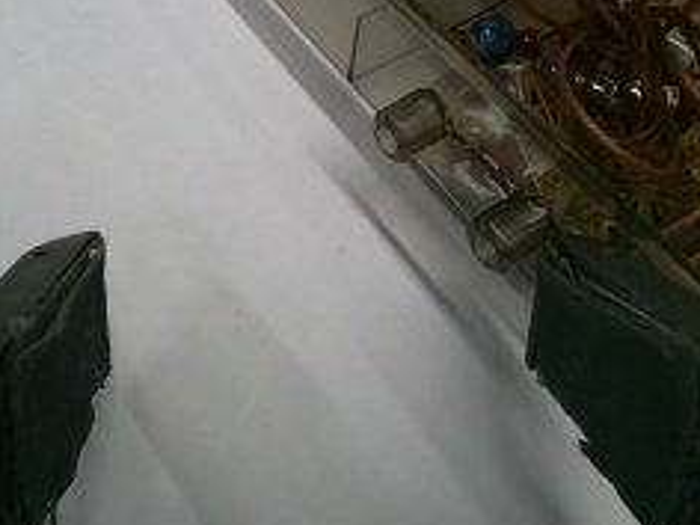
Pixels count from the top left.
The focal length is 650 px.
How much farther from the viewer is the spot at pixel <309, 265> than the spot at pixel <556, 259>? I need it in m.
0.029 meters.
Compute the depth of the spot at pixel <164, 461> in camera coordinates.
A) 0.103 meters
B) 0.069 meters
A
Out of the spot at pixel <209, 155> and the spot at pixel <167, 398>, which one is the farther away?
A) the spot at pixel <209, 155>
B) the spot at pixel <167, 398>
A
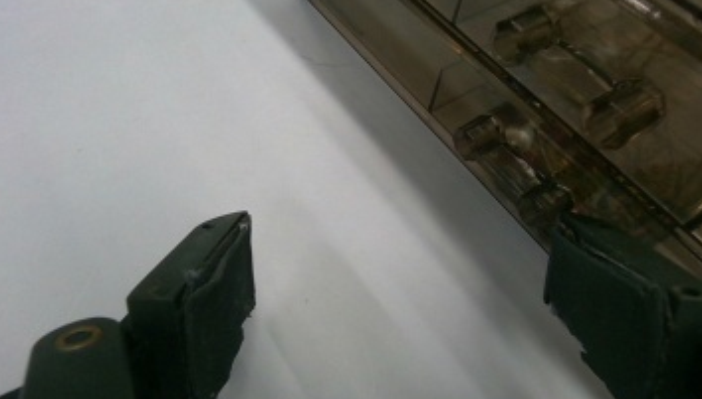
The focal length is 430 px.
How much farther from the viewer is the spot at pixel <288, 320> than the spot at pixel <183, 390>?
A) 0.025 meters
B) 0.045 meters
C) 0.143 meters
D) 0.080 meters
B
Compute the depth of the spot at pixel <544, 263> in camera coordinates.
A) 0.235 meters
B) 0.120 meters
B
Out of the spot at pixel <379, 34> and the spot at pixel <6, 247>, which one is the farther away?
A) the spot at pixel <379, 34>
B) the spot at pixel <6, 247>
A
